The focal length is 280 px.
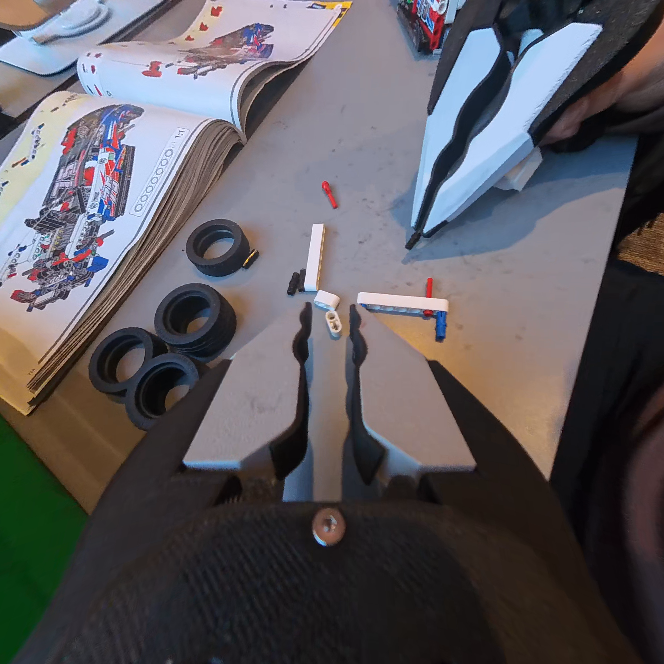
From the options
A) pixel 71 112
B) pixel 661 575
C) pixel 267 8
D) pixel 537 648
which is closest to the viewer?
pixel 537 648

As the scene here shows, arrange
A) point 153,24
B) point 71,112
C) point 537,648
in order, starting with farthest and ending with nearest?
point 153,24, point 71,112, point 537,648

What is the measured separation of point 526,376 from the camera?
15.2 centimetres

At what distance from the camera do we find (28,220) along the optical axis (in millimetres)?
226

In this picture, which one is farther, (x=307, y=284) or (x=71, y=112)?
(x=71, y=112)

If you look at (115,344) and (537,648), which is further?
(115,344)

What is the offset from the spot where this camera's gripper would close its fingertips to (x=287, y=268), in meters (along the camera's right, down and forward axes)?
(-0.032, -0.030, 0.047)

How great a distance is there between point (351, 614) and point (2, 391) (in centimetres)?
26.1

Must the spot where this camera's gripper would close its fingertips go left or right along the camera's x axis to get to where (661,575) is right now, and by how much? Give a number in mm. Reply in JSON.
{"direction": "right", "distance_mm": 183}

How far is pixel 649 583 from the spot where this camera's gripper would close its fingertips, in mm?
242

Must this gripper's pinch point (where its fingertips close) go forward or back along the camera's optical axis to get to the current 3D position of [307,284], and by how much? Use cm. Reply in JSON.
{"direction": "forward", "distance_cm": 3.1}

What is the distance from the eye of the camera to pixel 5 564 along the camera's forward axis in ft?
0.327

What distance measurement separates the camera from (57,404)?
17.8cm

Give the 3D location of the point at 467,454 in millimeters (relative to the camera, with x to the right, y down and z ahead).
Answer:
(32, 29, 66)

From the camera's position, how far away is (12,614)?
8.7cm

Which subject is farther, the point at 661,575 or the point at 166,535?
the point at 661,575

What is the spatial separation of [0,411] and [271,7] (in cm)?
52.2

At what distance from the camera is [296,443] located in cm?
7.2

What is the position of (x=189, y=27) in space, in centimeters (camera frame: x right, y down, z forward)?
(-18.8, -40.0, 36.7)

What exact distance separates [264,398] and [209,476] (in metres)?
0.024

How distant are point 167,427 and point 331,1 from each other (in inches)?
20.46

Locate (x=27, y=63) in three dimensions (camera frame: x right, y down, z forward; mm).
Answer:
(-410, -361, 375)

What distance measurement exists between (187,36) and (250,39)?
91 mm

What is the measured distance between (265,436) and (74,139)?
1.079 feet

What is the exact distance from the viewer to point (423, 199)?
16.8 centimetres

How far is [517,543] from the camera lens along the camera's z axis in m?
0.051

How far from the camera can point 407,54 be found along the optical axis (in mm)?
284
